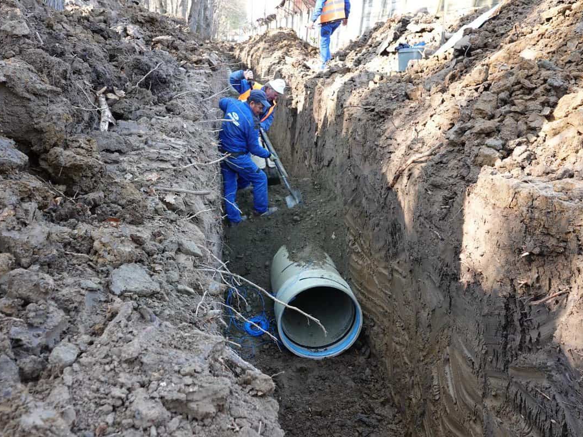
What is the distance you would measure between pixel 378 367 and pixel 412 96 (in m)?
2.78

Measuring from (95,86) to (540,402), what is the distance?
4.04m

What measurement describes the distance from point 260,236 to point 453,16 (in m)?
5.28

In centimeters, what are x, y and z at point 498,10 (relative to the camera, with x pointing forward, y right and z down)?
(532, 250, -254)

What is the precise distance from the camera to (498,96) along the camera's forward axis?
136 inches

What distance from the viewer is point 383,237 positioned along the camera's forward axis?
4090 mm

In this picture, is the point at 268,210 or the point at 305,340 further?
the point at 268,210

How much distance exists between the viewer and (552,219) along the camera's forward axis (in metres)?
2.36

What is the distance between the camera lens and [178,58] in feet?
23.9

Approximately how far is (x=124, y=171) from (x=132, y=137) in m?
0.65

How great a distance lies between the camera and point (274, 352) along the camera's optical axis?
422 centimetres

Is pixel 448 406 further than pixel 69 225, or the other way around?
pixel 448 406

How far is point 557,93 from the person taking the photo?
125 inches

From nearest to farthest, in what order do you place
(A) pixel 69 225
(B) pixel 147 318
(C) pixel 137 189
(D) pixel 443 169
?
(B) pixel 147 318
(A) pixel 69 225
(C) pixel 137 189
(D) pixel 443 169

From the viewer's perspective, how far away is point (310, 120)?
266 inches

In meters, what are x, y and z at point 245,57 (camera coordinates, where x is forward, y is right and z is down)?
(12.77, -1.44, -4.93)

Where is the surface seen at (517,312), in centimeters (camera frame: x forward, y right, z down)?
(251, 128, 54)

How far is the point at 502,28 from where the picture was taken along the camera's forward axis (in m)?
4.65

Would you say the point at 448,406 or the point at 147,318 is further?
the point at 448,406

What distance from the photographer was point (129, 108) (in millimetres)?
3946

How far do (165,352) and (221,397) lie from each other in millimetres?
305

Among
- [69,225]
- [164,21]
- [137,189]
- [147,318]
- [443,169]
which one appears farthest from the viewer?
[164,21]

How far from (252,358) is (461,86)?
3182 millimetres
